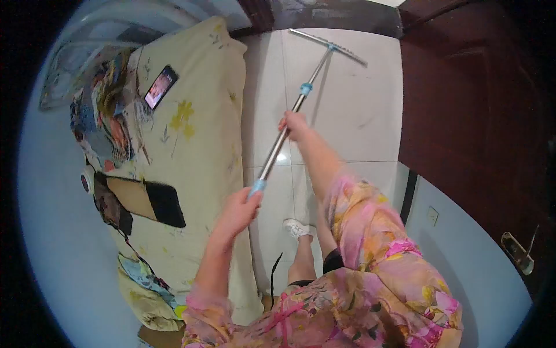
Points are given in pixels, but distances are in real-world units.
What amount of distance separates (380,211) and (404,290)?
0.128 m

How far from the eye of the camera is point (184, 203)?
60.4 centimetres

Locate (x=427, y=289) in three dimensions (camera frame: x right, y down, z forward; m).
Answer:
(0.112, 0.089, 0.089)

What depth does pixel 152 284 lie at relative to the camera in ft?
2.794

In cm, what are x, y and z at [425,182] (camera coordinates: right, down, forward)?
(80.7, 2.2, 82.2)

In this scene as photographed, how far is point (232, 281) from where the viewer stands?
812 millimetres

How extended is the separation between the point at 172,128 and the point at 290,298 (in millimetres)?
593

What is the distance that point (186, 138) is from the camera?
0.517m

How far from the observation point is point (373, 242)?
180 mm

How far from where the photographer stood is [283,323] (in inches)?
7.33

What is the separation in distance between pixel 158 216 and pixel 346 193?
821mm

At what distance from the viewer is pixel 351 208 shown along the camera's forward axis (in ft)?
0.748

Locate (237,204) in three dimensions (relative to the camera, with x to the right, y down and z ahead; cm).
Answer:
(-9.2, 4.6, 30.3)

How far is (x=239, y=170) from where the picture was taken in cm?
79.4

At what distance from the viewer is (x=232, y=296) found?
0.813 metres

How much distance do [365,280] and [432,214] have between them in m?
0.933

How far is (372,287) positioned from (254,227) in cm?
114.1
